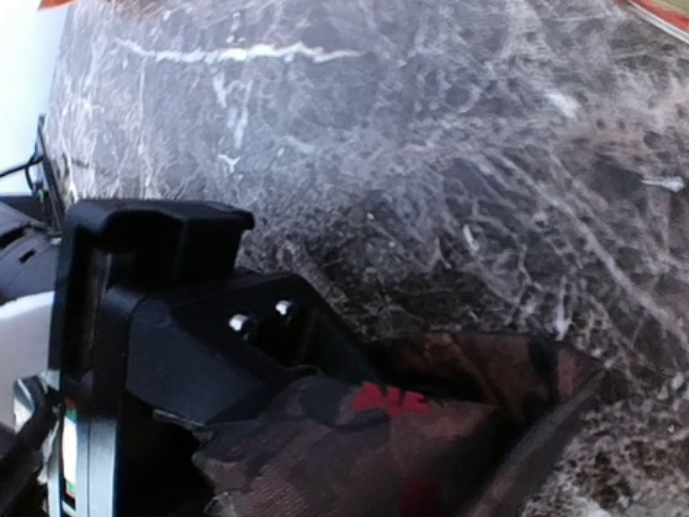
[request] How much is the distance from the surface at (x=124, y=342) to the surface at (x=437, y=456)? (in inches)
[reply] 2.5 inches
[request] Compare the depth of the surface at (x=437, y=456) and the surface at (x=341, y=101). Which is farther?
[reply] The surface at (x=341, y=101)
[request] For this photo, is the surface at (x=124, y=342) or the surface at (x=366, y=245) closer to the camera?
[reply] The surface at (x=124, y=342)
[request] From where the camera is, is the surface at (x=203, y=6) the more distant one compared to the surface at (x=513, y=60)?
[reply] Yes
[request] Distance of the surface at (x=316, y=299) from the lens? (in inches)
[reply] 5.3 inches
